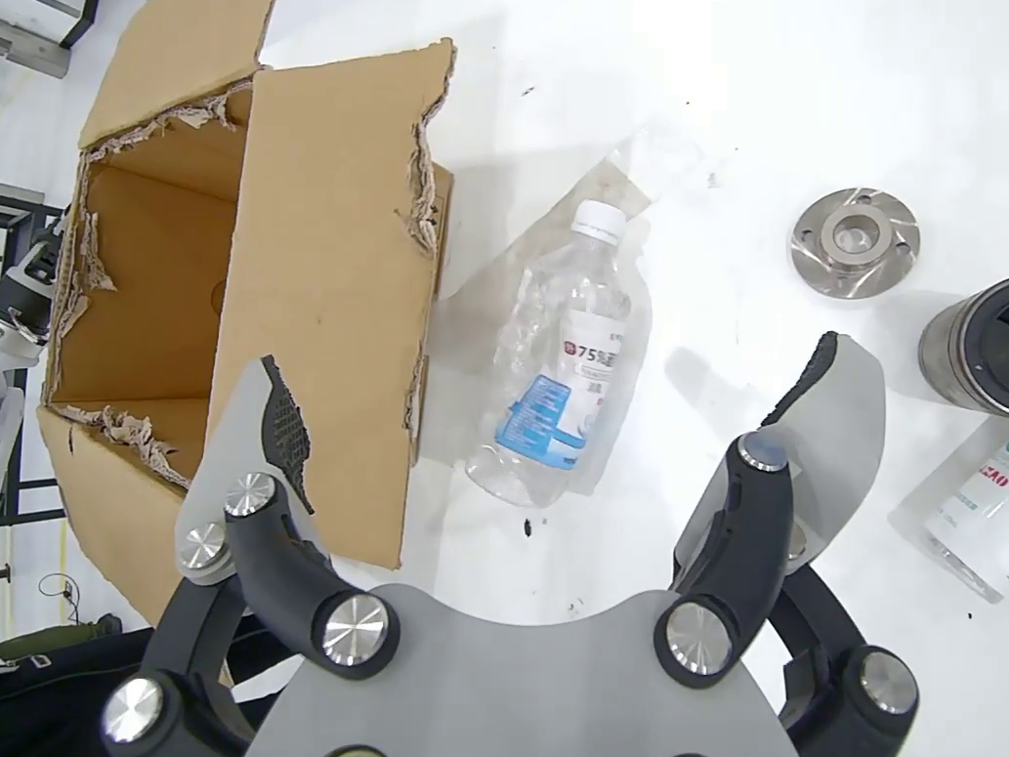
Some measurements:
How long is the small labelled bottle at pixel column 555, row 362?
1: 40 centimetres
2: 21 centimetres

2

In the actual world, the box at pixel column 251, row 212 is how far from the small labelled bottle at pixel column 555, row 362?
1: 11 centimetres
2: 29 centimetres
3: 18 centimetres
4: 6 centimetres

3

